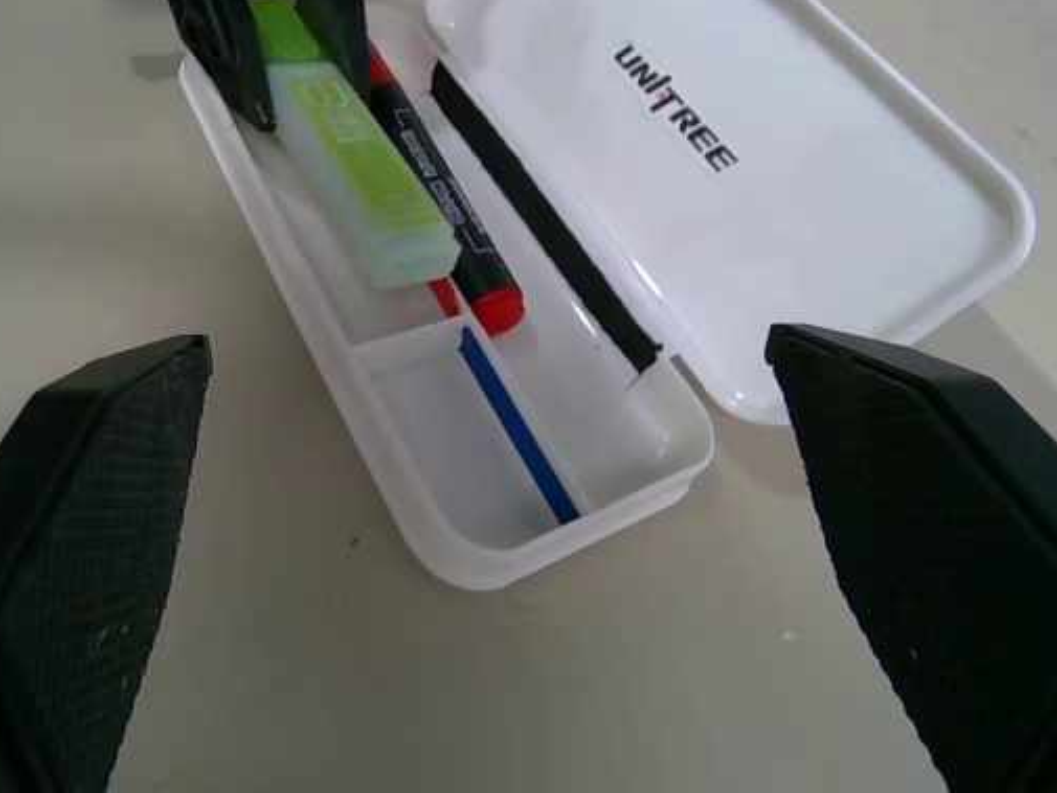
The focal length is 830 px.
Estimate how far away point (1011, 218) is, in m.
0.193
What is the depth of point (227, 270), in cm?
23.3
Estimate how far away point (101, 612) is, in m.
0.069
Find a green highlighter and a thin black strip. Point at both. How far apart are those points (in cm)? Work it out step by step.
Green highlighter: pixel (361, 180), depth ≈ 22.3 cm
Thin black strip: pixel (471, 124), depth ≈ 28.3 cm
Difference in the image plane ≈ 4.3 cm
Depth difference = 28.3 − 22.3 = 6.0 cm
Straight-line distance = √(difference in the image plane² + depth difference²) = √(4.3² + 6.0²) = 7.4 cm
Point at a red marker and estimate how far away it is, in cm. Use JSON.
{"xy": [482, 275], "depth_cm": 22.4}
